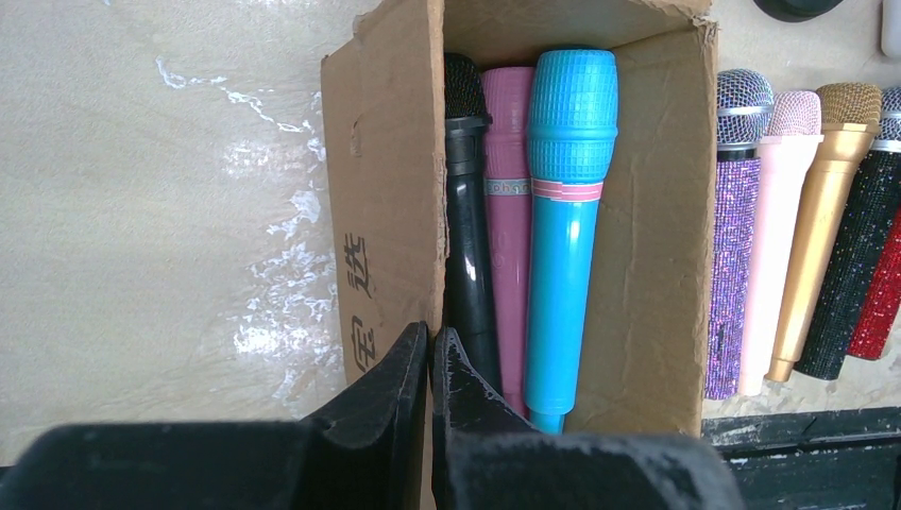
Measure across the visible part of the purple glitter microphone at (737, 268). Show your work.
True size ≈ 23.3 cm
Opposite edges: (732, 394), (746, 70)
Size in pixels = √((746 - 732)² + (394 - 70)²) = 324 px
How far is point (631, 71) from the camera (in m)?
0.222
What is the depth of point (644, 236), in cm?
23.3
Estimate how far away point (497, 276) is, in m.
0.258
